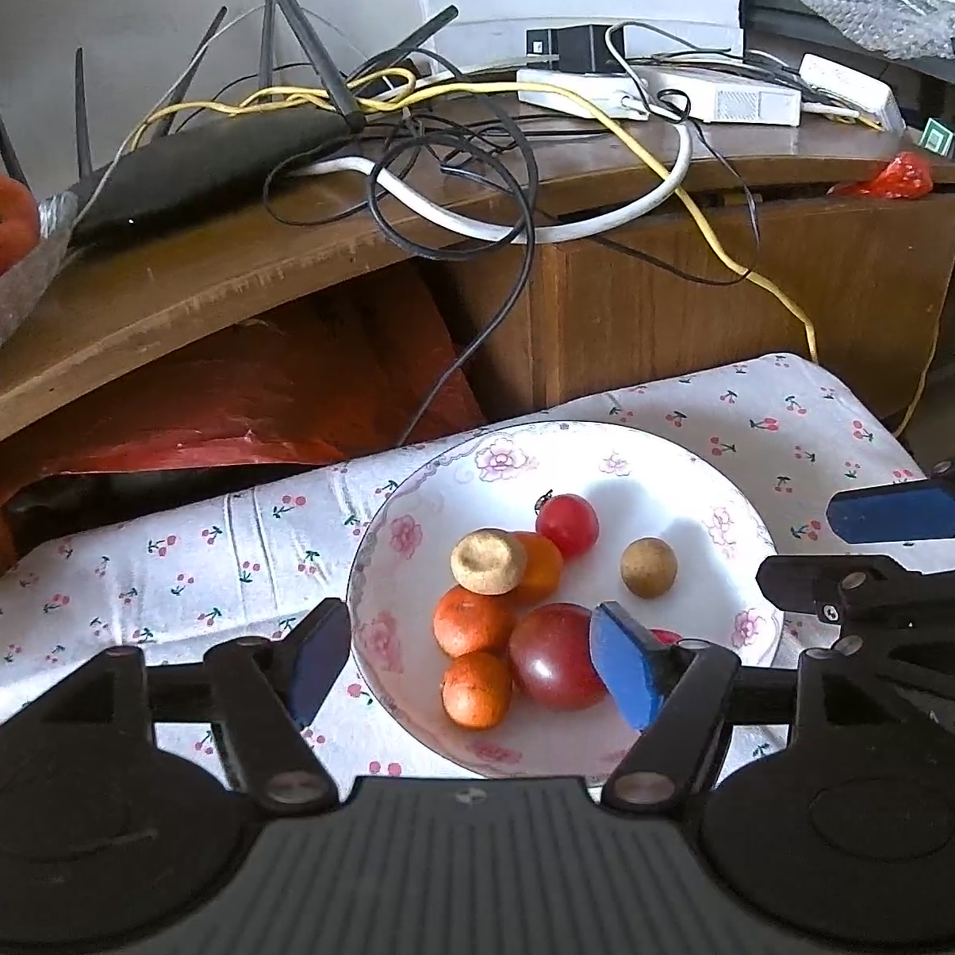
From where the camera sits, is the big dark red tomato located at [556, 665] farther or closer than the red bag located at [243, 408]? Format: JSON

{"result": "closer"}

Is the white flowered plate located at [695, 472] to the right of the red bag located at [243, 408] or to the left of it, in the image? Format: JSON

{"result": "right"}

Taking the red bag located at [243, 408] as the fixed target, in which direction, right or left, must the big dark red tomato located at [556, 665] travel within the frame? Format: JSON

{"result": "left"}

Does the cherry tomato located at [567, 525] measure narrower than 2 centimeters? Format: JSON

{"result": false}

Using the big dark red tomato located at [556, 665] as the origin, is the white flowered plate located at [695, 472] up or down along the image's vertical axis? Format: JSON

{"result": "up"}

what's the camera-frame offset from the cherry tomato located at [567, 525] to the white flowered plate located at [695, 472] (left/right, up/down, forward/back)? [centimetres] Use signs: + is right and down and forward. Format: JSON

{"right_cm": 6.3, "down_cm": -2.4, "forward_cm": 0.6}

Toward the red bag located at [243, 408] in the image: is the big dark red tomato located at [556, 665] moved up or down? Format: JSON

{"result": "up"}

